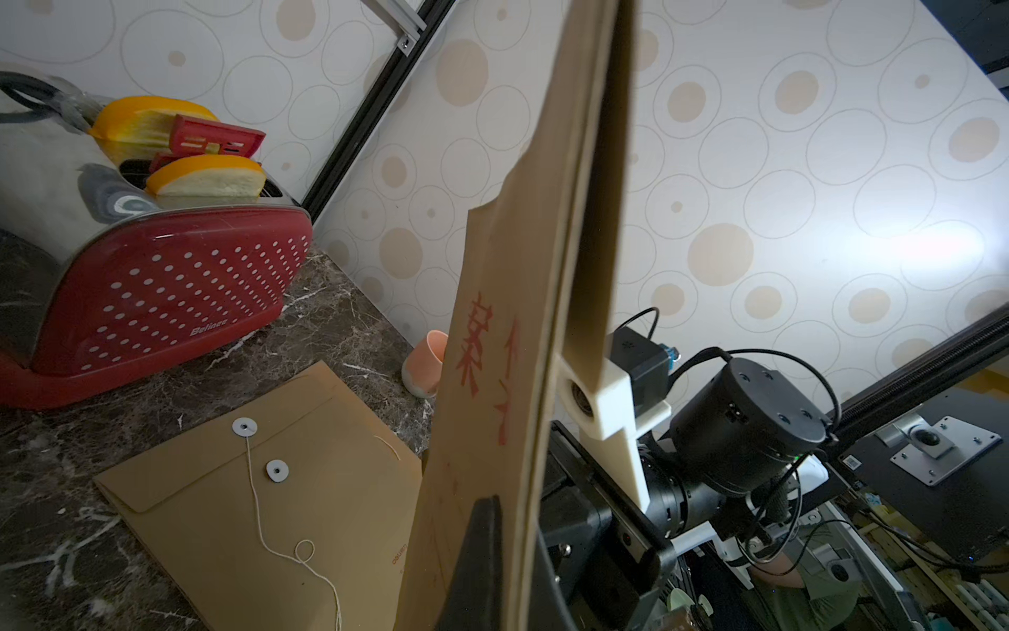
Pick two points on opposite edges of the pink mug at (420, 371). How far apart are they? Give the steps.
Actual size ≈ 11.2 cm
Edges: (416, 395), (428, 332)
Apparent size = √((428 - 416)² + (395 - 332)²) = 64 px
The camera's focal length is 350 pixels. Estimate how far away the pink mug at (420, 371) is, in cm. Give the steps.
Distance from the camera = focal length · actual size / apparent size = 350 · 11.2 / 64 = 61.2 cm
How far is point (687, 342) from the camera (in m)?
0.69
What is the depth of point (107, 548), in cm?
27.9
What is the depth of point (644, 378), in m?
0.16
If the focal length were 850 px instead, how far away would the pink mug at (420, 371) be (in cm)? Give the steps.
Distance from the camera = focal length · actual size / apparent size = 850 · 11.2 / 64 = 148.8 cm
